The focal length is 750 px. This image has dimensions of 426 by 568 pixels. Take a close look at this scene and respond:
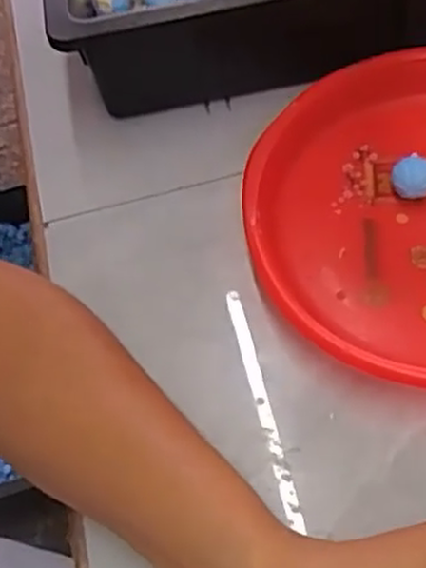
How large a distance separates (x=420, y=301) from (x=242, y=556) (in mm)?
206

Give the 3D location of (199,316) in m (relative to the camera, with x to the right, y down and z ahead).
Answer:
(-0.008, 0.021, 0.471)

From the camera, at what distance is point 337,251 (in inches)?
18.73

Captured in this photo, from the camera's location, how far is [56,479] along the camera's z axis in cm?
37.6

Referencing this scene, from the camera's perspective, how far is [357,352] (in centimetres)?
40.6

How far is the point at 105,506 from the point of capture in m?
0.359

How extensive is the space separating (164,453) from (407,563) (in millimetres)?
120

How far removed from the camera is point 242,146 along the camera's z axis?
0.539m

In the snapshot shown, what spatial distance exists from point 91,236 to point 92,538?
0.202 meters

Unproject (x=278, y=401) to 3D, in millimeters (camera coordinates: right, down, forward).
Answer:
(38, 68, 430)

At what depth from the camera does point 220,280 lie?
0.484 m

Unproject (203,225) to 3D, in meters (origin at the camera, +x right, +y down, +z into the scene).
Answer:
(-0.005, -0.038, 0.508)

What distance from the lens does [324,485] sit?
1.322ft

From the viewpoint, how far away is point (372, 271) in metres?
0.465

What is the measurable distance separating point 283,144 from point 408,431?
8.16 inches

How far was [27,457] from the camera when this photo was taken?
388 mm
